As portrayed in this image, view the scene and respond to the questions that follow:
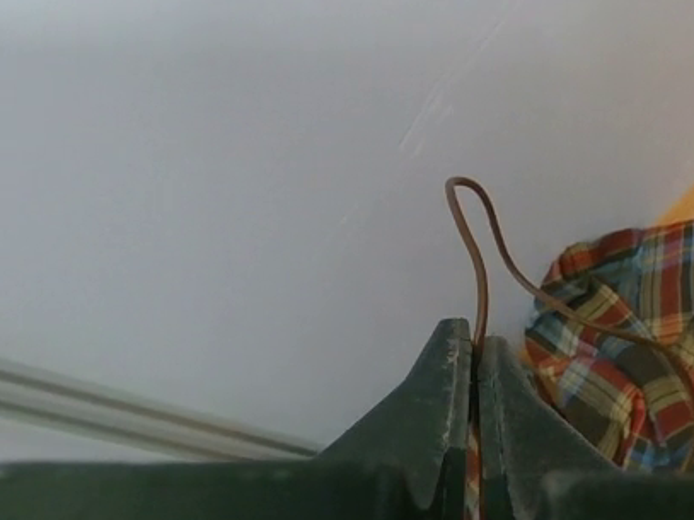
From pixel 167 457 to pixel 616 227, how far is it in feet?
1.408

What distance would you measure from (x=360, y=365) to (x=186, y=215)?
0.218 meters

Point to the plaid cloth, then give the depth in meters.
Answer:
[636, 321], 0.562 meters

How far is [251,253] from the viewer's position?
0.578m

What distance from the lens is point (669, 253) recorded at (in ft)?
1.840

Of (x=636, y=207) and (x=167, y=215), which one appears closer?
(x=167, y=215)

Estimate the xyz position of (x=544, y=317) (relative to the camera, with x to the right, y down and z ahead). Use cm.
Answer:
(17.6, 5.2, 63.9)

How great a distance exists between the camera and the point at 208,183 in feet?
1.750

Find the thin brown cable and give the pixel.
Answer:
(480, 263)

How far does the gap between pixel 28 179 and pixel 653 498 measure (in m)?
0.534

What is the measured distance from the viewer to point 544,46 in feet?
1.606

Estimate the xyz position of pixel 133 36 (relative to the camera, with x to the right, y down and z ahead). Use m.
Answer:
(-0.124, -0.133, 0.463)

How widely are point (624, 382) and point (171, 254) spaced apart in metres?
0.349

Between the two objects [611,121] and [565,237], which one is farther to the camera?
[565,237]

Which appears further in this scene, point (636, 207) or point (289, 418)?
point (289, 418)

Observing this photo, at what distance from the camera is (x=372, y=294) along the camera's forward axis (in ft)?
2.034

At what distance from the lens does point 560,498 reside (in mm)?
34

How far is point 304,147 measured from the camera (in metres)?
0.523

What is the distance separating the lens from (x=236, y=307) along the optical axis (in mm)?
611
